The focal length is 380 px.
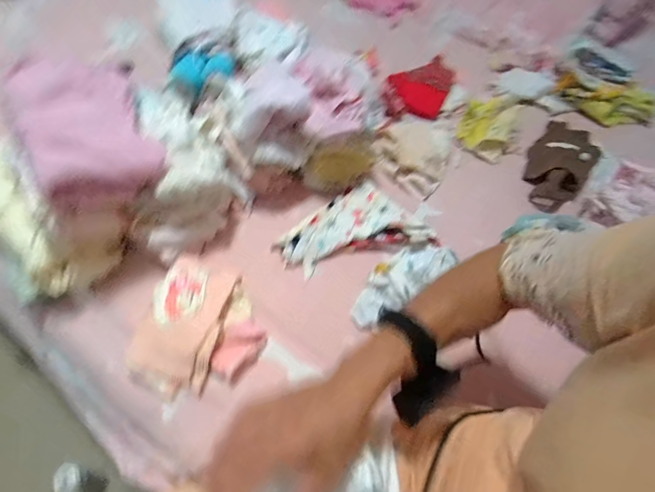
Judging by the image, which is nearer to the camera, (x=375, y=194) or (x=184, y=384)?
(x=184, y=384)

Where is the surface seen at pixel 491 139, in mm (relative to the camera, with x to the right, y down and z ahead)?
(341, -220, 779)

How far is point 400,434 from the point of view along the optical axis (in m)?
0.407

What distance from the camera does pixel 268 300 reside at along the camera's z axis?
566 millimetres

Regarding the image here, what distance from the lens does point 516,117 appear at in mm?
816

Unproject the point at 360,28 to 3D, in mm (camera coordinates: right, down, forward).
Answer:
(100, -659, 1138)

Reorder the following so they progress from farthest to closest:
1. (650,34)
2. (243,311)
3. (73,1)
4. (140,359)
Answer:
(650,34) > (73,1) > (243,311) > (140,359)

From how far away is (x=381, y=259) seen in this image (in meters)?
0.618

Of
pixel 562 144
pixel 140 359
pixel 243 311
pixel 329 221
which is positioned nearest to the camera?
pixel 140 359

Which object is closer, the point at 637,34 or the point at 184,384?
the point at 184,384

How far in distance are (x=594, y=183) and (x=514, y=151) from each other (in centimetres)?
16.7

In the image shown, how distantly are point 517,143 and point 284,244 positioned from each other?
1.850ft

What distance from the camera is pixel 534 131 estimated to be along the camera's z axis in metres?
0.825

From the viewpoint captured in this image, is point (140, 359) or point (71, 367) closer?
point (140, 359)

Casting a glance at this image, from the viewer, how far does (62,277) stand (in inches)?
20.88

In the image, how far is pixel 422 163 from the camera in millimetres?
707

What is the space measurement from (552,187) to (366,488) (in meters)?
0.636

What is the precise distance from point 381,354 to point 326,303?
24.4cm

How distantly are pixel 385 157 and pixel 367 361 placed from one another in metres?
0.501

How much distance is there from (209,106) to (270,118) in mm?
183

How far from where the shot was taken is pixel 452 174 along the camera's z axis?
770mm

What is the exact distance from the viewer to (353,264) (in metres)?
0.612

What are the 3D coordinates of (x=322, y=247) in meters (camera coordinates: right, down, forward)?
(-0.008, 0.002, 0.611)
